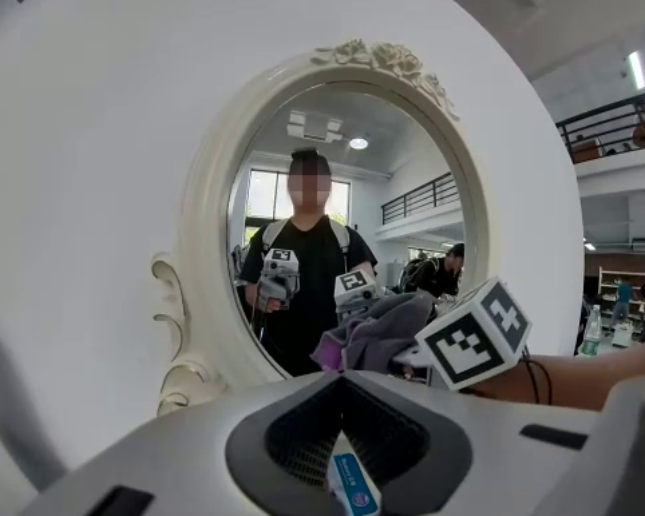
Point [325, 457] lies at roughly 7.8 centimeters from the camera.
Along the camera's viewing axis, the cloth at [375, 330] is 25.8 centimeters out.
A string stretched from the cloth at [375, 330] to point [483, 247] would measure 29.0 centimeters.
